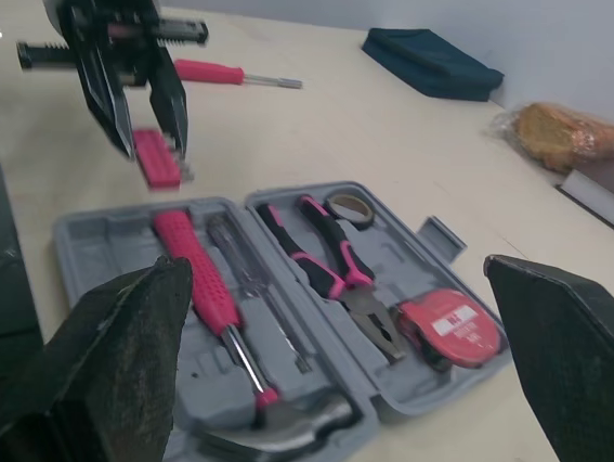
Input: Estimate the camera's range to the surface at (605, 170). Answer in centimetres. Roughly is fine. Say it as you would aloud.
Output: fifty-seven centimetres
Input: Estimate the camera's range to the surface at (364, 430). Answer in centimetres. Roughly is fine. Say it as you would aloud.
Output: twenty centimetres
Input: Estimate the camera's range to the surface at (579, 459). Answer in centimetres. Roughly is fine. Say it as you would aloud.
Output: seven centimetres
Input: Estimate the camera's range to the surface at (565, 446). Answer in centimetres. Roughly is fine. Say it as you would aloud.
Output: seven centimetres
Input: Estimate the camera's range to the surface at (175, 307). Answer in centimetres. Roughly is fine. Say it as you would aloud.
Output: nine centimetres
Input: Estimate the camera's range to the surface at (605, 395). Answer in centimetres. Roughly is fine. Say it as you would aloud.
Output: six centimetres
